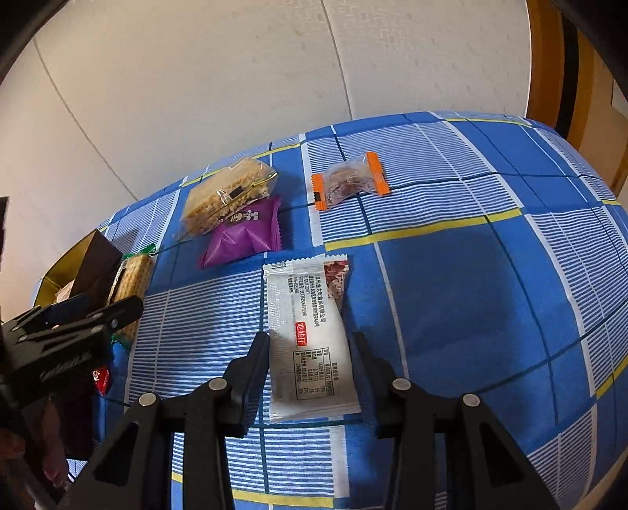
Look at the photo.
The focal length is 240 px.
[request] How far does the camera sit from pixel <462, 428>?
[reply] It's 51 mm away.
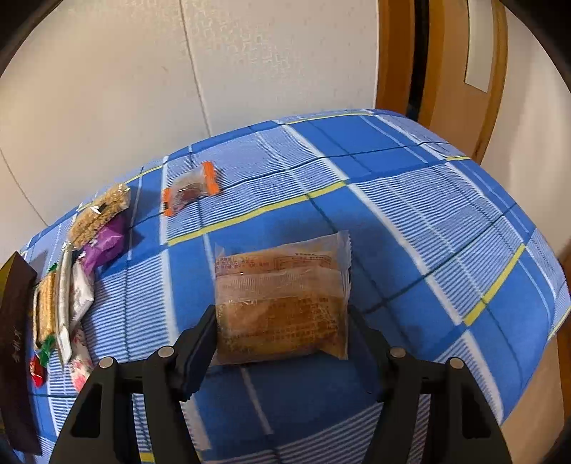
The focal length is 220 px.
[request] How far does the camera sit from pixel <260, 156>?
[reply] It's 232 mm away.
